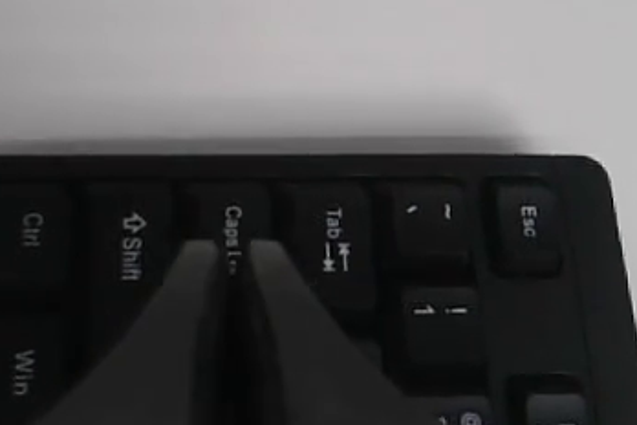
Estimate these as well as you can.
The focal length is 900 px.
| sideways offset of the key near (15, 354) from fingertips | left by 4 cm |
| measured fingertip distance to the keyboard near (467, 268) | 7 cm |
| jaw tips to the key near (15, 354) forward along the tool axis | 3 cm |
